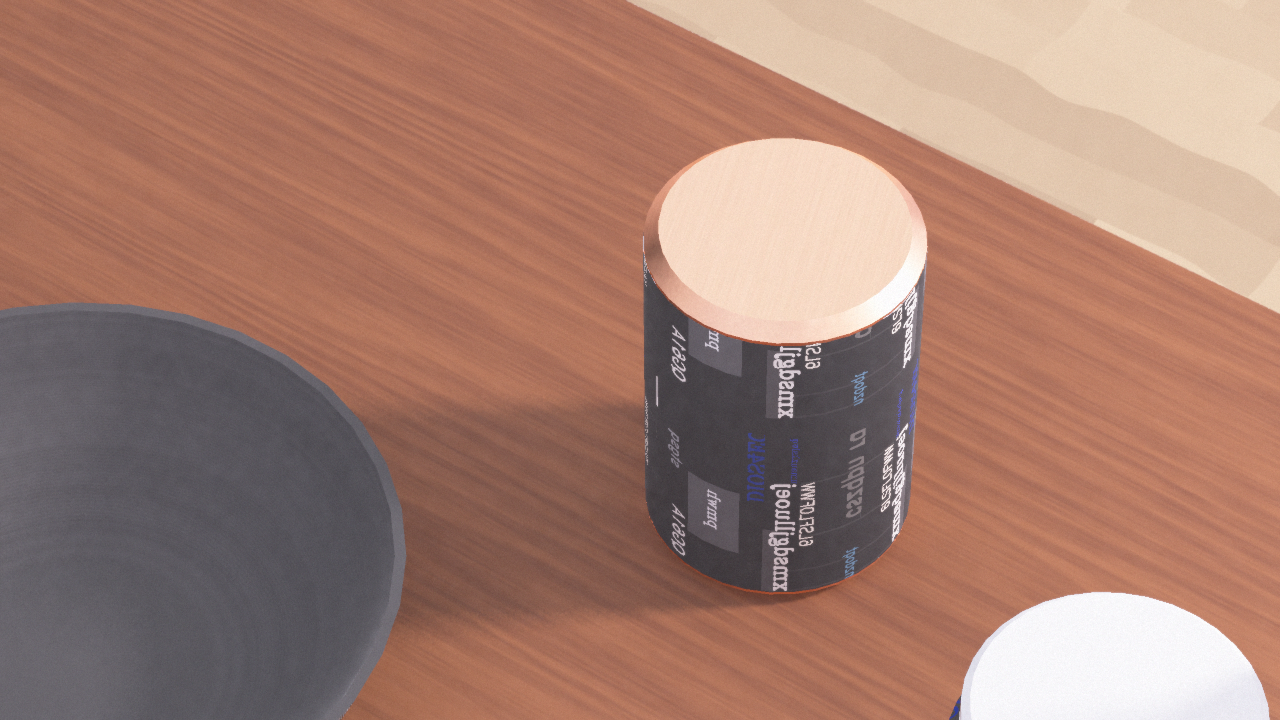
<question>What depth would a depth sensor at the camera report for the can seen at 781,363?</question>
<answer>around 98.8 cm</answer>
<question>From where this photo was taken, how far away is the spot at pixel 534,94?</question>
<answer>around 119.7 cm</answer>
<question>What's the depth of the spot at pixel 179,715 in this frame?</question>
<answer>around 103.2 cm</answer>
<question>The spot at pixel 711,407 is how far from the camera?</question>
<answer>around 100.9 cm</answer>
<question>Could you tell me how far apart the spot at pixel 534,94 and the spot at pixel 901,467 really are?</question>
<answer>around 21.2 cm</answer>
<question>How far does the spot at pixel 931,498 lie from the point of view of this shot?</question>
<answer>around 108.6 cm</answer>
